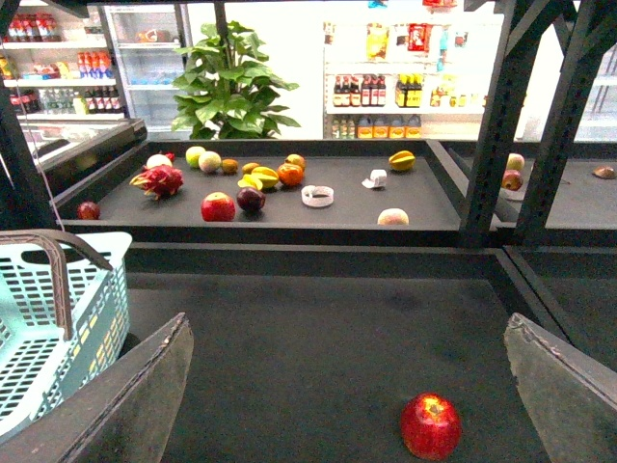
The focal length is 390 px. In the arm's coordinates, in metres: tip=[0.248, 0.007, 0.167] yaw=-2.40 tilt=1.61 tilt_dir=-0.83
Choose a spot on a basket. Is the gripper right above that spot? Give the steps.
Basket: at (58, 317)
Going straight down, the gripper lands: below the image
Error right in the image ≈ -0.300 m
Error up in the image ≈ 0.260 m
Image right, in the arm's axes = (cos(yaw), sin(yaw)) = (cos(-2.40), sin(-2.40)) = (-0.737, -0.675)
Image up, in the arm's axes = (-sin(yaw), cos(yaw)) = (0.675, -0.737)
Move = error right · image right + error up · image up = -0.300 · (-0.737, -0.675) + 0.260 · (0.675, -0.737) = (0.397, 0.011) m
Target = tip + move = (0.248, 0.007) + (0.397, 0.011) = (0.645, 0.018) m
Length of the move = √(0.397² + 0.011²) = 0.397 m
Lined up (within 0.02 m)? 0.397 ≥ 0.02, so no
